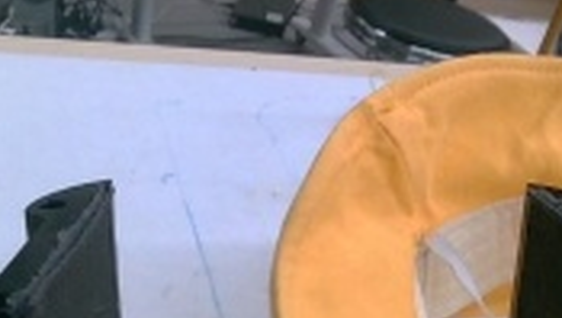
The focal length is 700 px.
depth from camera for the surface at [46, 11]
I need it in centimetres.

158.5 centimetres

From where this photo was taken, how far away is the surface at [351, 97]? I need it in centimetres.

40.0 centimetres

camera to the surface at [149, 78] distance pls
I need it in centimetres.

37.2 centimetres

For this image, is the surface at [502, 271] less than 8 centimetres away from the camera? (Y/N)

N

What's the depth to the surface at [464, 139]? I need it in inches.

7.8 inches

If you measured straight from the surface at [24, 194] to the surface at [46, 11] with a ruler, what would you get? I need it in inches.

56.6 inches

